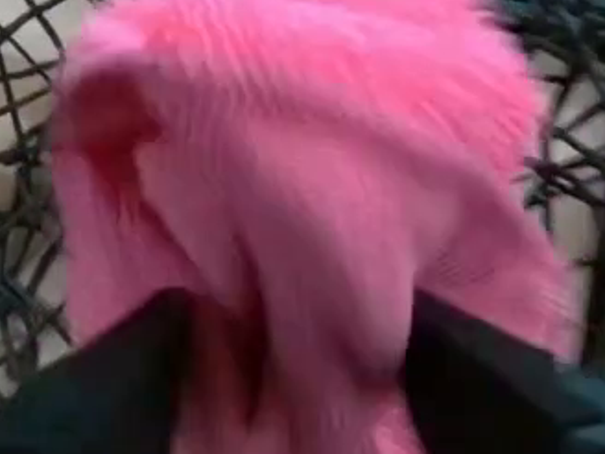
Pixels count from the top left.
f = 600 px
What's the depth of point (102, 430) in this frame (cm)? A rough figure will do. -> 6
i need the depth for point (229, 144)
[cm] A rough figure will do. -> 8
Give me the depth of point (63, 442). [cm] A rough figure will do. -> 5
How far off is point (8, 139) from whoever took this picture (cm)? A rough figure will do. -> 26
Measure point (449, 211) to point (102, 430), straight line. [cm] A rough figure will do. -> 6
From this vantage point, how far off is point (449, 211) (cm)? A rough figure will do. -> 9
